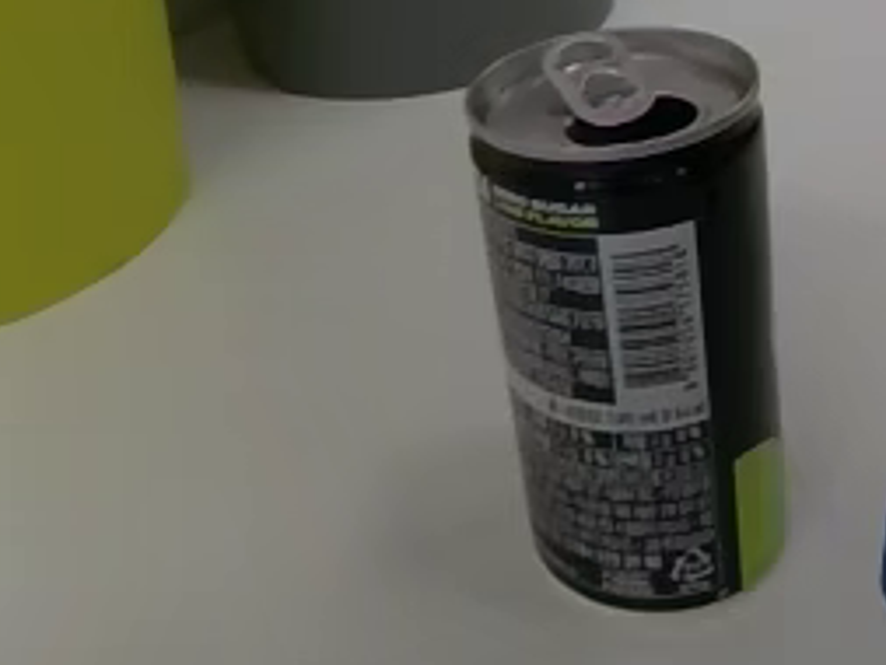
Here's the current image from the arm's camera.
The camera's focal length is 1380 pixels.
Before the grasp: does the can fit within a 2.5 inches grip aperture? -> yes
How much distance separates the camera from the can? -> 9.0 inches
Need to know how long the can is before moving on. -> 4.3 inches
